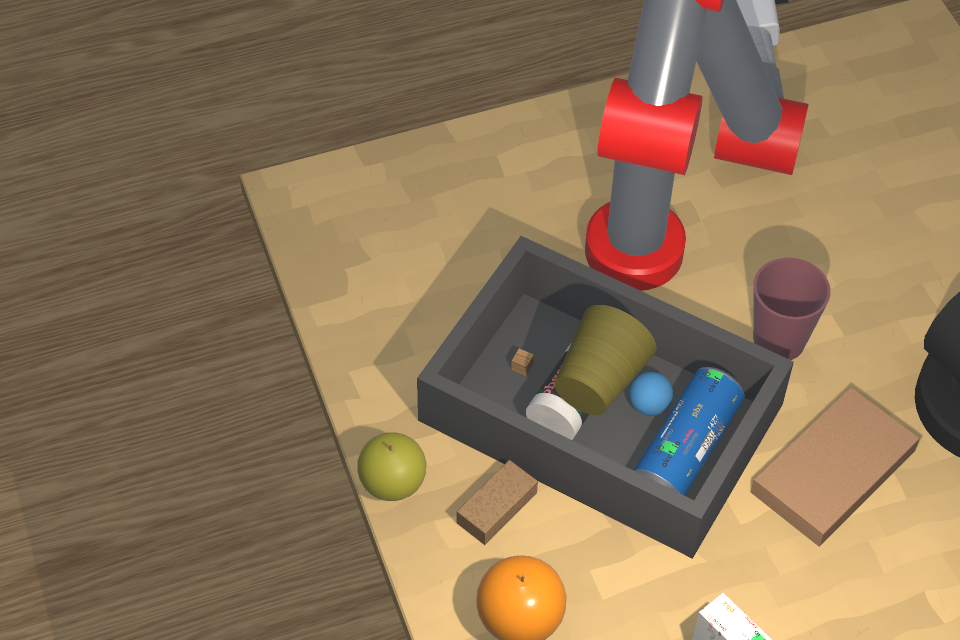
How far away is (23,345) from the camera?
3006mm

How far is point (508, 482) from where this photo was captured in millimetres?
1779

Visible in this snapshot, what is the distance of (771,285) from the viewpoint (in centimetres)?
187.9

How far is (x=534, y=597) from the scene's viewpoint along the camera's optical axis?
65.19 inches

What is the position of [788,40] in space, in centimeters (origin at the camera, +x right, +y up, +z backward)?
(35.2, 31.9, -215.3)

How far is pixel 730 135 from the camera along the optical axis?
1.985 m

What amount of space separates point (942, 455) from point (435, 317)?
20.47 inches

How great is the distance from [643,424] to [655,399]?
3.7 cm

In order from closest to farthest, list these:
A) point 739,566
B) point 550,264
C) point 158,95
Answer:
1. point 739,566
2. point 550,264
3. point 158,95

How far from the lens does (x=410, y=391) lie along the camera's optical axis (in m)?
1.867

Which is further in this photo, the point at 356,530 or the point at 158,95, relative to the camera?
the point at 158,95

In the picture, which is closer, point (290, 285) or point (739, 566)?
point (739, 566)

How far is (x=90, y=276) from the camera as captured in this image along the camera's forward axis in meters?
3.088

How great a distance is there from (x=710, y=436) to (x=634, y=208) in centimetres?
24.6

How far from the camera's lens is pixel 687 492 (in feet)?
5.904

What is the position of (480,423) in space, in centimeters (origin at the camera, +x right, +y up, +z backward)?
(0.0, -9.8, -178.5)

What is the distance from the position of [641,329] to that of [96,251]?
5.143ft
